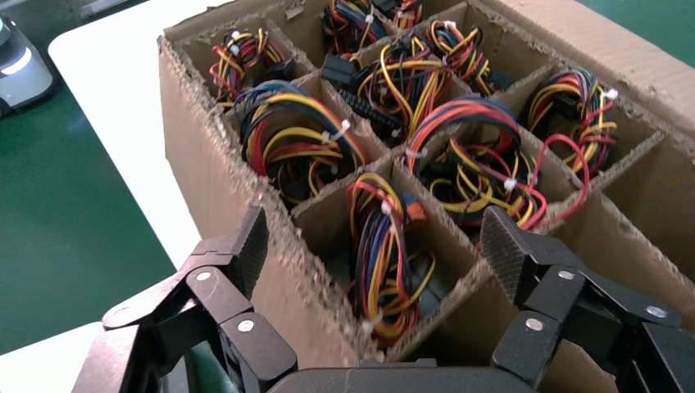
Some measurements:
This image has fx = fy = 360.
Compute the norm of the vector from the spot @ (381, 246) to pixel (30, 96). roughly 1923 mm
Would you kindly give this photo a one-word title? Wiring
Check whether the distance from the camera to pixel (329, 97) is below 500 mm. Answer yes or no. Yes.
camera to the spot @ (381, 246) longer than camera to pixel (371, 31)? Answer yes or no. No.
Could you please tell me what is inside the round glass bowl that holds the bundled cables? The bundled cables are in a divided cardboard box, not a round glass bowl.
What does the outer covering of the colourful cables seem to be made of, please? The covering of the cables seems to be made of plastic.
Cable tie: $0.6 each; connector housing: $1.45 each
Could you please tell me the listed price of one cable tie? $0.6 each
